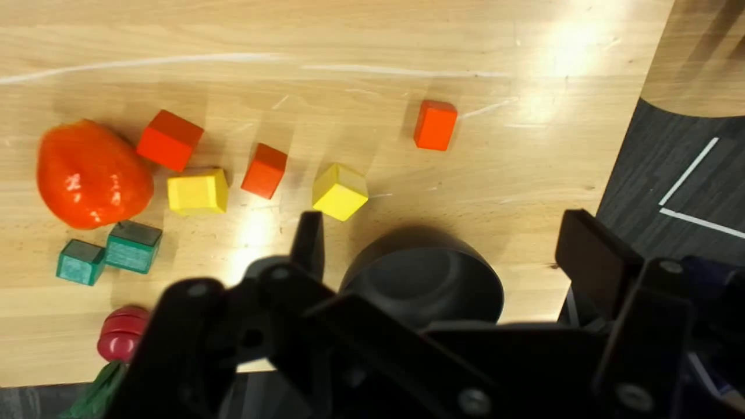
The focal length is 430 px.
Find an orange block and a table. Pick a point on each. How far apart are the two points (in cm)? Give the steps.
Orange block: at (436, 126), depth ≈ 36.2 cm
Table: at (524, 175), depth ≈ 42.2 cm
Offset across the image ≈ 10.2 cm
Depth offset = 42.2 − 36.2 = 6.0 cm
Total distance = √(offset across the image² + depth offset²) = √(10.2² + 6.0²) = 11.8 cm
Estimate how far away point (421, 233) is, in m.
0.42
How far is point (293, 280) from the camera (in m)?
0.11
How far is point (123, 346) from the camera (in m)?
0.44
